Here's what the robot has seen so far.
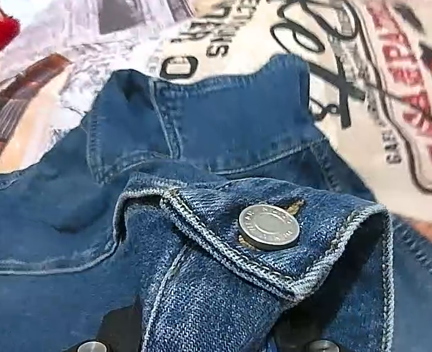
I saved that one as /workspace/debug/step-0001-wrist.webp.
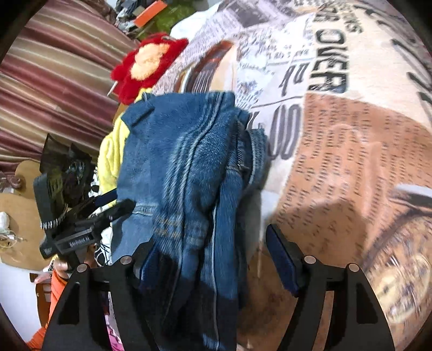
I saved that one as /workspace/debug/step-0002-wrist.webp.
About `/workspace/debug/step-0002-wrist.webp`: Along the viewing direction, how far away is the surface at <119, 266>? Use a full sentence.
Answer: The camera is separated from the surface at <119, 266> by 68 mm.
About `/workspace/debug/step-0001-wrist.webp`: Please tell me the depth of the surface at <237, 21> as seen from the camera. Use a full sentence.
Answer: Seen from the camera, the surface at <237, 21> lies at a depth of 404 mm.
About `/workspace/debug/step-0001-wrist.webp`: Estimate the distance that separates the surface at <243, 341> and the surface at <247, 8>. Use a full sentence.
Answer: The actual distance between the surface at <243, 341> and the surface at <247, 8> is close to 407 mm.
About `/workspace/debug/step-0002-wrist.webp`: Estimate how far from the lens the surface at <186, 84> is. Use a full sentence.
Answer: Seen from the camera, the surface at <186, 84> lies at a depth of 250 mm.
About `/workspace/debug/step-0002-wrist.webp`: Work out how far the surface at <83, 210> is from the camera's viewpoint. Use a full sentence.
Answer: The distance from the camera to the surface at <83, 210> is 188 mm.
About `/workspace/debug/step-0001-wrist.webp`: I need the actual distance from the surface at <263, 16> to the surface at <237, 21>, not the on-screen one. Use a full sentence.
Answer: The segment joining the surface at <263, 16> and the surface at <237, 21> has a length of 31 mm.
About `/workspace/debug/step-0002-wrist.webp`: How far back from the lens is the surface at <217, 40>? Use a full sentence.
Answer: The distance from the camera to the surface at <217, 40> is 281 mm.
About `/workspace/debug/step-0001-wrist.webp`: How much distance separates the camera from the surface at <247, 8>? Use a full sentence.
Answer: Measured from the camera, the surface at <247, 8> is 417 mm away.
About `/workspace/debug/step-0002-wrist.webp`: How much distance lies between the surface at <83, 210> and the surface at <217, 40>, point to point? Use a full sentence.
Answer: The distance separating the surface at <83, 210> and the surface at <217, 40> is roughly 435 mm.
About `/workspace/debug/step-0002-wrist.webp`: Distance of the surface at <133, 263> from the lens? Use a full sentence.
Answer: The distance from the camera to the surface at <133, 263> comes out to 72 mm.
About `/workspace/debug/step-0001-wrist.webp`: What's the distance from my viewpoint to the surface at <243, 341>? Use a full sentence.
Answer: The distance from the camera to the surface at <243, 341> is 84 mm.
